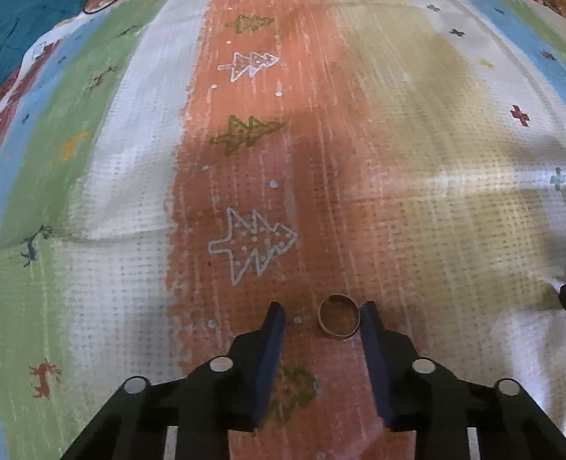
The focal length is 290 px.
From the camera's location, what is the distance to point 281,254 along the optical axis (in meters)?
0.131

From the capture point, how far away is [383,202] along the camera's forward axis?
0.439ft

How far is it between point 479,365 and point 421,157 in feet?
0.362

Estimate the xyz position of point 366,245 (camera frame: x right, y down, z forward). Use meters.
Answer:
(0.037, 0.007, 0.128)

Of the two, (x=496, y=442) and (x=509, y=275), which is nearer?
(x=496, y=442)

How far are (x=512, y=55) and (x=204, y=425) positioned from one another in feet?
1.138

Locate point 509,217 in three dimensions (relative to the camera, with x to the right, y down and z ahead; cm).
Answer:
(12.1, -0.8, 12.2)

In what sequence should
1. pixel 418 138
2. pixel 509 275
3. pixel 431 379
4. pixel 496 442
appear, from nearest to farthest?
1. pixel 496 442
2. pixel 431 379
3. pixel 509 275
4. pixel 418 138

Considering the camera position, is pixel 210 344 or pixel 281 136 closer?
pixel 210 344

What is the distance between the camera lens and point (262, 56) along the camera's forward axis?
18.4 cm

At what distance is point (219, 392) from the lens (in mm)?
69

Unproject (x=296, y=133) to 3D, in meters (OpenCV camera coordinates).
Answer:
(0.007, -0.053, 0.153)

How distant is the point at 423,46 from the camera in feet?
0.594

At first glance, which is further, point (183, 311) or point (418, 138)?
point (418, 138)

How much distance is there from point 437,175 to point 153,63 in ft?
0.743

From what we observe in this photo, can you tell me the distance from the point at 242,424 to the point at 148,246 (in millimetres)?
101

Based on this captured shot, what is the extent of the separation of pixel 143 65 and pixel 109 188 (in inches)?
4.80

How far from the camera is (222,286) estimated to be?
12.7 centimetres

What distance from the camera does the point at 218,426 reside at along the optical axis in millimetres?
56

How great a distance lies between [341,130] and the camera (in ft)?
0.497

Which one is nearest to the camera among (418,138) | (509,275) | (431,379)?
(431,379)

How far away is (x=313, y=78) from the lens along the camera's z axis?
171mm

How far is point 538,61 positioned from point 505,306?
0.283 metres
